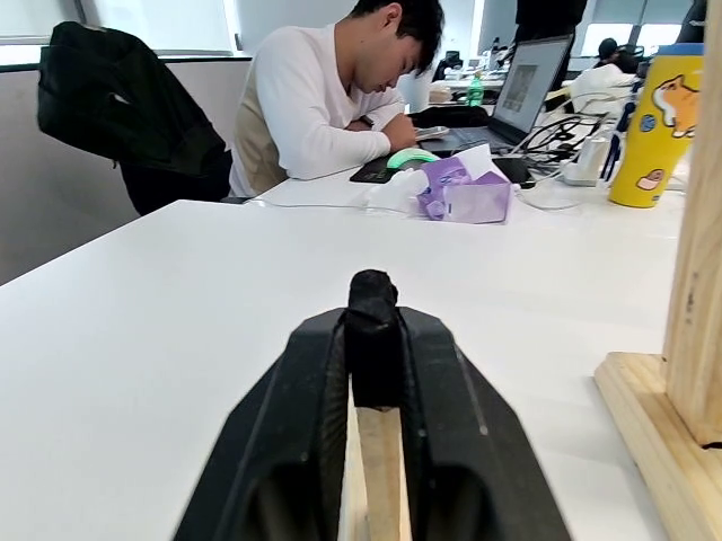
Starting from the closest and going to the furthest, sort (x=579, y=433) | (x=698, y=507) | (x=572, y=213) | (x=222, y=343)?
(x=698, y=507) < (x=579, y=433) < (x=222, y=343) < (x=572, y=213)

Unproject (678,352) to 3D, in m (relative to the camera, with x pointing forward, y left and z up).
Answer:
(0.174, -0.158, -0.029)

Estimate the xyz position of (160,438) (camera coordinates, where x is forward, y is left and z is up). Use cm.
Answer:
(19.2, 11.6, -8.1)

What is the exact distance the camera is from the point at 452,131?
93.9 cm

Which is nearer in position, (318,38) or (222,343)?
(222,343)

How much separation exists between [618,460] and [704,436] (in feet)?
0.129

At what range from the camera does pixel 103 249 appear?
39.2cm

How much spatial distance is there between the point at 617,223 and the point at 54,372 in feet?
1.875

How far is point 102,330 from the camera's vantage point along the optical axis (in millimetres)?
271

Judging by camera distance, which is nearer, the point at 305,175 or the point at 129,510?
the point at 129,510

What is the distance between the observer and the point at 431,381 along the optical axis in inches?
2.45

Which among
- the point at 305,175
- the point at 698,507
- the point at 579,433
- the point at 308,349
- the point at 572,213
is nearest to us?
the point at 308,349

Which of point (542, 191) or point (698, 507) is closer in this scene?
point (698, 507)

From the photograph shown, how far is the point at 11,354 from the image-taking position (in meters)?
0.250

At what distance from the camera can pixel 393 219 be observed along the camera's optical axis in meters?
0.450

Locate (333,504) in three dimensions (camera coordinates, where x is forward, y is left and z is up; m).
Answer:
(0.062, 0.006, -0.038)

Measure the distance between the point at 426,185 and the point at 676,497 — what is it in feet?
1.447

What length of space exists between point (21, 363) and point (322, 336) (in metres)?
0.292

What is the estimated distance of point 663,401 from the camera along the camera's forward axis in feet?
0.585

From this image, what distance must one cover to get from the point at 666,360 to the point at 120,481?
0.971 ft

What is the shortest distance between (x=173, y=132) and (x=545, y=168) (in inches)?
41.46

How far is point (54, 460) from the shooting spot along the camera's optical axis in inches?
7.12

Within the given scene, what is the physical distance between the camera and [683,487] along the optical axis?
149 millimetres
